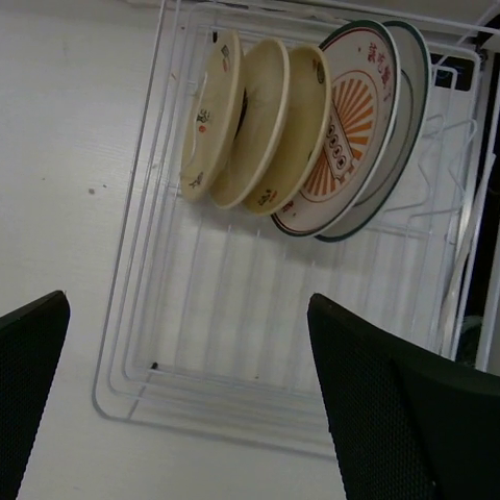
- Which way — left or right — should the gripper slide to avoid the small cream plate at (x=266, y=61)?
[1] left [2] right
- 1
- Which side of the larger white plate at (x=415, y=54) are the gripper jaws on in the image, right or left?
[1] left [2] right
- 1
